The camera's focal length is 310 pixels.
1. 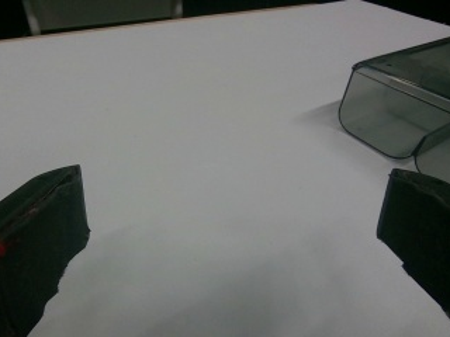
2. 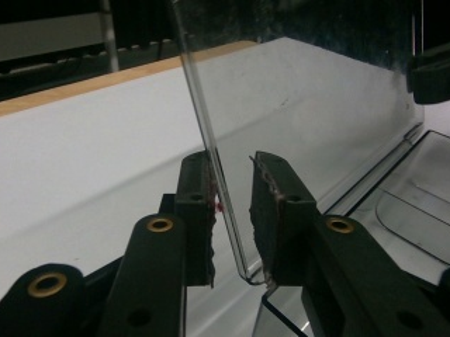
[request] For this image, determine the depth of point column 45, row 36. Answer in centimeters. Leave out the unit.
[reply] 148.2
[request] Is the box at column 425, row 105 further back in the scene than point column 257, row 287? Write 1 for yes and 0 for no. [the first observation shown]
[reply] 1
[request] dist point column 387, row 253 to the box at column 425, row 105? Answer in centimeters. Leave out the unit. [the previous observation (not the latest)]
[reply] 9.3
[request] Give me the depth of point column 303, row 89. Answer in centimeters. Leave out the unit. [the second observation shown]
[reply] 13.4
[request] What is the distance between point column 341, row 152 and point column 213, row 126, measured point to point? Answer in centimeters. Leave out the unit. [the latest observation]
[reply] 9.8
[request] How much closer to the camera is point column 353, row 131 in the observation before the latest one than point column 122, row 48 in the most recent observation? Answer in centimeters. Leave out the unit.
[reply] 182.3
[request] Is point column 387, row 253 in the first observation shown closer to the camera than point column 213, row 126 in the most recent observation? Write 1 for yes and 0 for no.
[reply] 0
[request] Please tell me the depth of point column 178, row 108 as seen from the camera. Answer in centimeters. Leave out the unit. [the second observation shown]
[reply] 30.8
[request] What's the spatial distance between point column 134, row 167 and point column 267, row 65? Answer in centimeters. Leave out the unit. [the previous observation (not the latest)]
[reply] 20.5
